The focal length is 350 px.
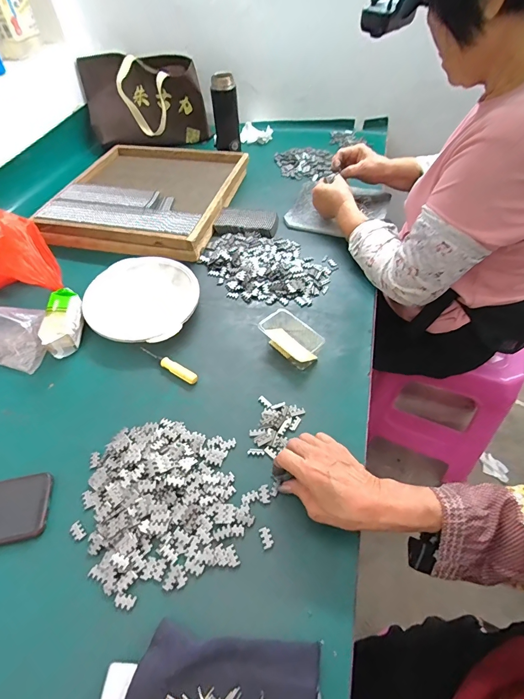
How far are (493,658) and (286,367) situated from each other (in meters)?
0.399

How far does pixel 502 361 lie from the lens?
2.636 ft

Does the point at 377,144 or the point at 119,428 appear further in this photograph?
the point at 377,144

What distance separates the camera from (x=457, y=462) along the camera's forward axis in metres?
1.008

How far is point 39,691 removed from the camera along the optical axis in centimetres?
33.9

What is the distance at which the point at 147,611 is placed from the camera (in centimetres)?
36.8

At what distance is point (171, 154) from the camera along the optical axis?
954mm

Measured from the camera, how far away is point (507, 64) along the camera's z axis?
461 mm

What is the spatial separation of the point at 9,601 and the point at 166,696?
20.6 centimetres

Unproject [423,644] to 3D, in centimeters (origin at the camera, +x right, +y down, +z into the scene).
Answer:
(19.2, 35.0, 42.1)

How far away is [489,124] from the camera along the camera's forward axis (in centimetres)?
44.2

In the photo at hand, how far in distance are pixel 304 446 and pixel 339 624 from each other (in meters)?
0.175

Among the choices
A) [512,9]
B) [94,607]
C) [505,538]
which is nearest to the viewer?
[505,538]

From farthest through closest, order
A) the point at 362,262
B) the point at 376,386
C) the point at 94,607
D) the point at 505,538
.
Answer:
the point at 376,386, the point at 362,262, the point at 94,607, the point at 505,538

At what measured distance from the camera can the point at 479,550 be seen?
1.126 ft

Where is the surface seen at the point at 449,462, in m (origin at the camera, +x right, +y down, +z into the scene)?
(0.536, 0.322, 1.013)

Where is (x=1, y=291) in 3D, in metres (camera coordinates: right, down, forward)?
(-0.526, -0.117, 0.715)

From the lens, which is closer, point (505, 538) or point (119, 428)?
point (505, 538)

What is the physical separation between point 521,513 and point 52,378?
0.637 meters

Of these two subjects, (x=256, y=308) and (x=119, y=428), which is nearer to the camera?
(x=119, y=428)

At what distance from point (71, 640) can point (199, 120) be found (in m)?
1.191

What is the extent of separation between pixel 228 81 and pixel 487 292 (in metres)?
0.758

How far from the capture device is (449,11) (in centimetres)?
45.7
